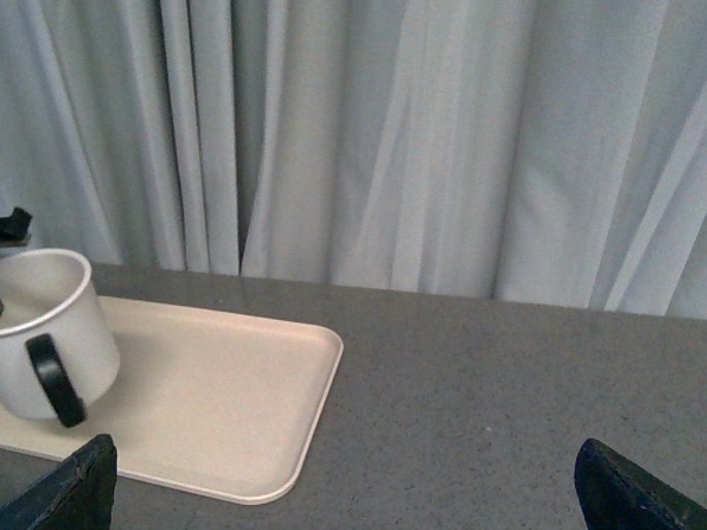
Q: teleop check: sideways distance from claw to the handle? No need to be exact.
A: The lateral shift required before the jaws line up with the handle is 17 centimeters to the left.
Q: Estimate the distance between the camera and the handle. No need to be exact.
A: The handle lies at roughly 34 centimeters from the camera.
